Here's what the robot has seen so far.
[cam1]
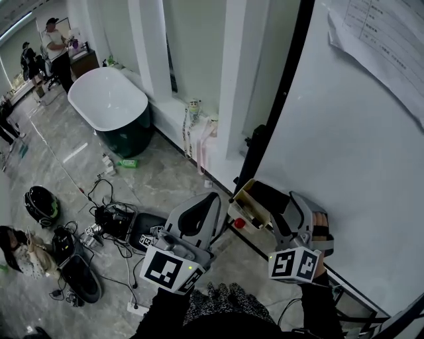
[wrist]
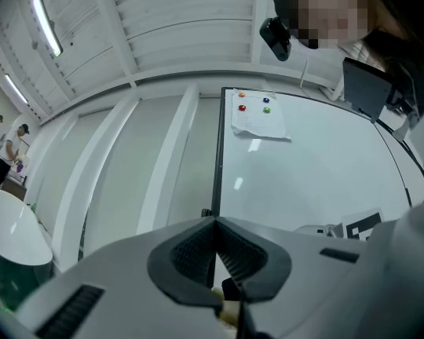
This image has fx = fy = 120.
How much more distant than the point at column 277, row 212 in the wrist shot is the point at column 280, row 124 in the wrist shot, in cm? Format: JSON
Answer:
{"answer_cm": 13.1}
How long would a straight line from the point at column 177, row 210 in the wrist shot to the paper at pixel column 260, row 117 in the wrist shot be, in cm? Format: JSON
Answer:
{"answer_cm": 72.3}
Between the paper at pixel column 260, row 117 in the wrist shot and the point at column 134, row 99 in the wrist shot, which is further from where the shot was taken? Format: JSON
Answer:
{"answer": "point at column 134, row 99 in the wrist shot"}
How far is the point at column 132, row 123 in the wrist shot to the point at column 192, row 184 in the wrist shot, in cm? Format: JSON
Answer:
{"answer_cm": 114.8}
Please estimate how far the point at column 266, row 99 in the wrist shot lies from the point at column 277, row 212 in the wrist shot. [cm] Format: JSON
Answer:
{"answer_cm": 48.0}
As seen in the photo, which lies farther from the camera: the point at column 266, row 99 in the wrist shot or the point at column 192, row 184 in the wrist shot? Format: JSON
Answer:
{"answer": "point at column 192, row 184 in the wrist shot"}
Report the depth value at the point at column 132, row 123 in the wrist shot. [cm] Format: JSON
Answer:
{"answer_cm": 125.2}
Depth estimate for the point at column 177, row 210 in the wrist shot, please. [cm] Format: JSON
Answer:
{"answer_cm": 75.9}
